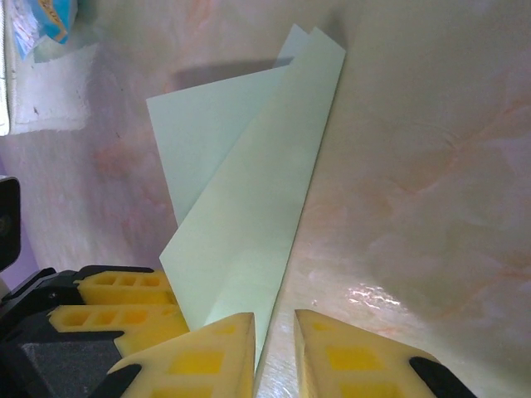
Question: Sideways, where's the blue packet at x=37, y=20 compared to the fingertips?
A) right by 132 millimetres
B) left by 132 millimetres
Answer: B

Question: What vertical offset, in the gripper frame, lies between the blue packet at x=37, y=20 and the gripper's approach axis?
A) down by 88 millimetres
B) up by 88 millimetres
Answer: B

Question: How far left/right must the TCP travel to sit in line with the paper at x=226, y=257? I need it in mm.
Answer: left by 19 millimetres

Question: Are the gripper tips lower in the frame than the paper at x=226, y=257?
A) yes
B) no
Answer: A

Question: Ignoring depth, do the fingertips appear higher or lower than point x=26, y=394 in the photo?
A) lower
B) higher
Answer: B

